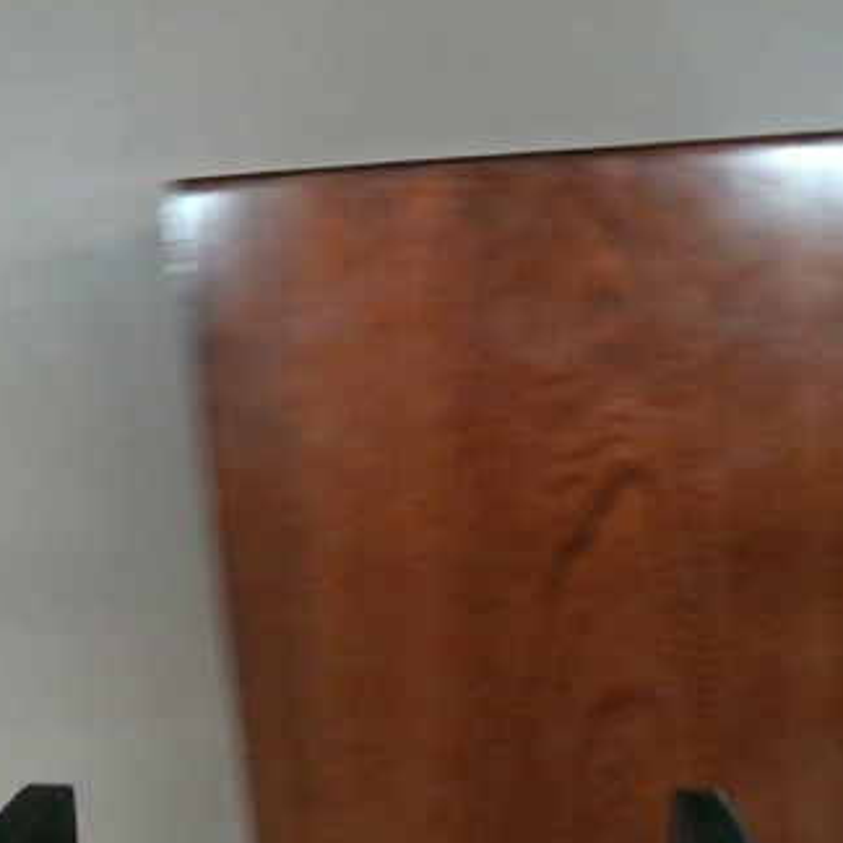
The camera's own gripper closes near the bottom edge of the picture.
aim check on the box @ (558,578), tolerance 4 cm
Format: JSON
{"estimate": false}
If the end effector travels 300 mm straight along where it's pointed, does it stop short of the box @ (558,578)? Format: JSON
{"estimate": false}
